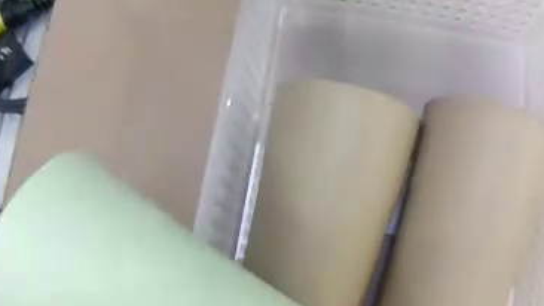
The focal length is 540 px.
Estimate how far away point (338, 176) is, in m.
0.264
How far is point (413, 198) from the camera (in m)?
0.279
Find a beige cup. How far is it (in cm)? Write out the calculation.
Pixel: (341, 138)
Opposite edges: (261, 183), (386, 220)
Apparent size = √((386 − 261)² + (220 − 183)²) = 130 px
Actual size ≈ 6.8 cm
Depth = focal length × actual size ÷ apparent size = 540 × 6.8 ÷ 130 = 28.2 cm
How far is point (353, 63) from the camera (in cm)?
36.8
